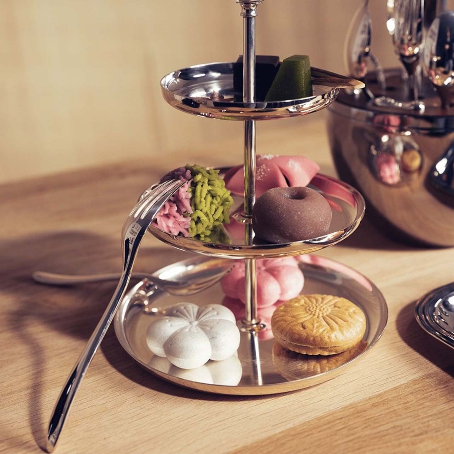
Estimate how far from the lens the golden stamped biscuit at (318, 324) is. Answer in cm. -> Maybe 53.4 centimetres.
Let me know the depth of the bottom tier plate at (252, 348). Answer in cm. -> Approximately 55.5 centimetres.
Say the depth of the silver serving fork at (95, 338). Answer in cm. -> Maybe 48.8 centimetres.
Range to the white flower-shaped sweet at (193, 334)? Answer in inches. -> Somewhere near 20.8 inches.
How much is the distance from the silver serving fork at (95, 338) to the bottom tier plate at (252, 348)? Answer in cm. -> About 10.6 centimetres, straight-line.
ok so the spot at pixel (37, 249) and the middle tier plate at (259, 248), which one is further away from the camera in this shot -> I think the spot at pixel (37, 249).
